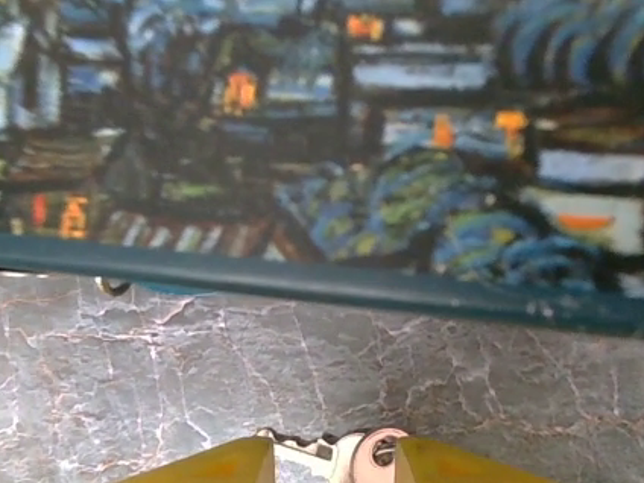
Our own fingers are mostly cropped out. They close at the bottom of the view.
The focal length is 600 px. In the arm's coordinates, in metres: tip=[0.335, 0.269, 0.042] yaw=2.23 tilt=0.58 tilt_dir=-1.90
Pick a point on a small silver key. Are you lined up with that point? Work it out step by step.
Small silver key: pixel (368, 462)
Where the gripper would land: (378, 422)
Error right in the image ≈ -0.003 m
Error up in the image ≈ -0.008 m
Image right, in the arm's axes = (cos(yaw), sin(yaw)) = (cos(2.23), sin(2.23)) = (-0.612, 0.790)
Image up, in the arm's axes = (-sin(yaw), cos(yaw)) = (-0.790, -0.612)
Move = error right * image right + error up * image up = -0.003 * (-0.612, 0.790) + (-0.008) * (-0.790, -0.612) = (0.008, 0.003) m
Target = tip + move = (0.335, 0.269) + (0.008, 0.003) = (0.343, 0.272) m
Distance to move = sqrt(0.008^2 + 0.003^2) = 0.009 m
Lined up (within 0.02 m)? 0.009 < 0.02, so yes
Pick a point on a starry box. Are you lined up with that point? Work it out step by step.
Starry box: pixel (344, 79)
Where the gripper would land: (378, 422)
Error right in the image ≈ 0.018 m (measured in the arm's xy plane; from this camera angle, the point appears left of the landing spot)
Error up in the image ≈ 0.046 m
Image right, in the arm's axes = (cos(yaw), sin(yaw)) = (cos(2.23), sin(2.23)) = (-0.612, 0.790)
Image up, in the arm's axes = (-sin(yaw), cos(yaw)) = (-0.790, -0.612)
Move = error right * image right + error up * image up = 0.018 * (-0.612, 0.790) + 0.046 * (-0.790, -0.612) = (-0.047, -0.014) m
Target = tip + move = (0.335, 0.269) + (-0.047, -0.014) = (0.288, 0.255) m
Distance to move = sqrt((-0.047)^2 + (-0.014)^2) = 0.049 m
Lined up (within 0.02 m)? 0.049 >= 0.02, so no
